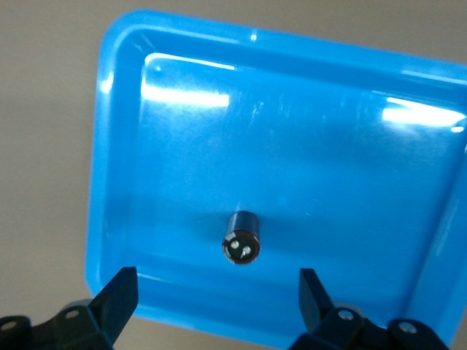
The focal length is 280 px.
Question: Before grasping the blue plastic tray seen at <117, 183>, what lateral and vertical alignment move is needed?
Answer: left: 9.6 centimetres, up: 5.0 centimetres

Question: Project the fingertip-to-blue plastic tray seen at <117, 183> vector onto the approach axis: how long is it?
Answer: 9.2 centimetres

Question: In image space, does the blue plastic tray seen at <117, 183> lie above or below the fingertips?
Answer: above

